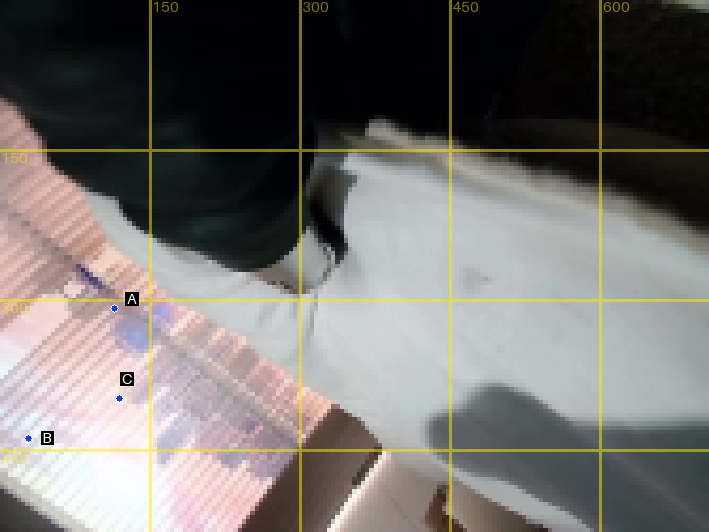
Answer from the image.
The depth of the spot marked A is 0.834m.
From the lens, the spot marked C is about 0.833m away.
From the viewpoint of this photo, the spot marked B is 0.763m away.
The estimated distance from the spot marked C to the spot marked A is 0.216m.
